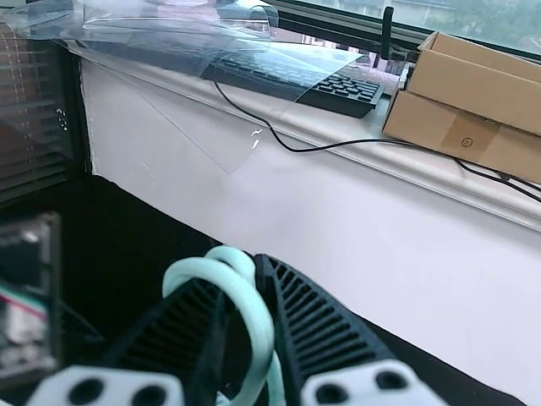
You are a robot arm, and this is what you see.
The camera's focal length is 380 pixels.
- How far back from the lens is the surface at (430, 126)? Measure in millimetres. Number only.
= 370
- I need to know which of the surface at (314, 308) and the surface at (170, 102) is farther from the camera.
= surface at (170, 102)
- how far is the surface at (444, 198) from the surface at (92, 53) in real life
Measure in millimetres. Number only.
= 477
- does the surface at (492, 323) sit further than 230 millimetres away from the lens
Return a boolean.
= true
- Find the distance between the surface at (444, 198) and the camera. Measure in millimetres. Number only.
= 399
